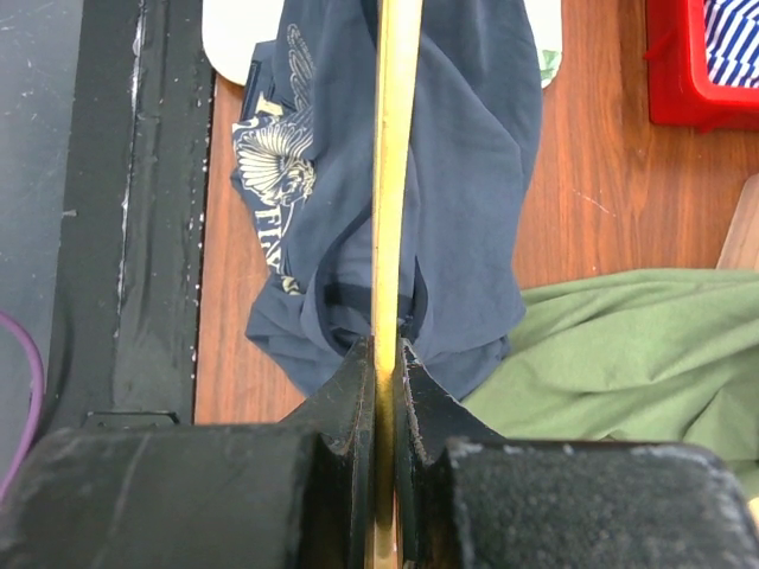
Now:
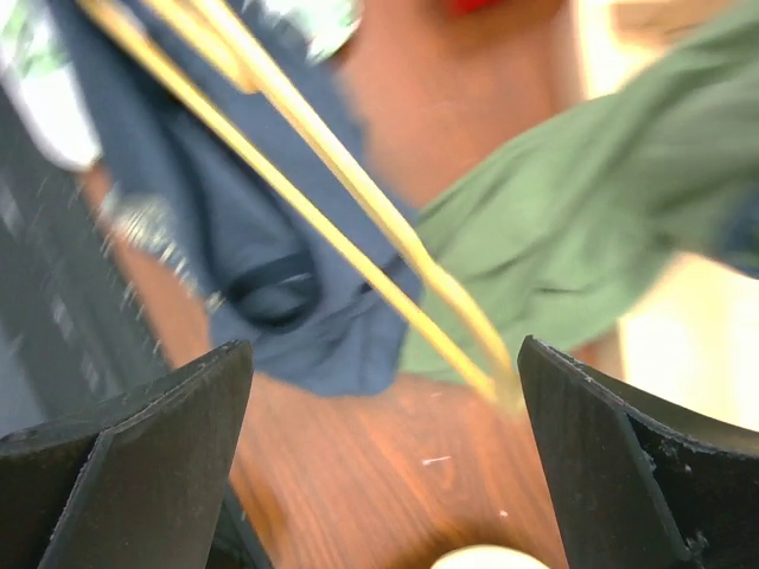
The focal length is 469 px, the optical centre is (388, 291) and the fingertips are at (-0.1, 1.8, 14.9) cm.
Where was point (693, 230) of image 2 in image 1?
out of view
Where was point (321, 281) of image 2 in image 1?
[418, 331]
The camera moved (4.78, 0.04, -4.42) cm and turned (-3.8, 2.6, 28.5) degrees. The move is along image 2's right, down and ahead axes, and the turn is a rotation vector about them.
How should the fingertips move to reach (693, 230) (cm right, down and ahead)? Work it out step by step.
In image 1: out of view, so can't triangulate
Depth ~ 30.4 cm
Right of the camera ~ 20.0 cm
Down from the camera ~ -4.0 cm
From the fingertips = (right, down, depth) - fingertips = (20.0, -4.0, 30.4) - (-0.1, 1.8, 14.9) = (20.1, -5.8, 15.5) cm
Between the fingers? no
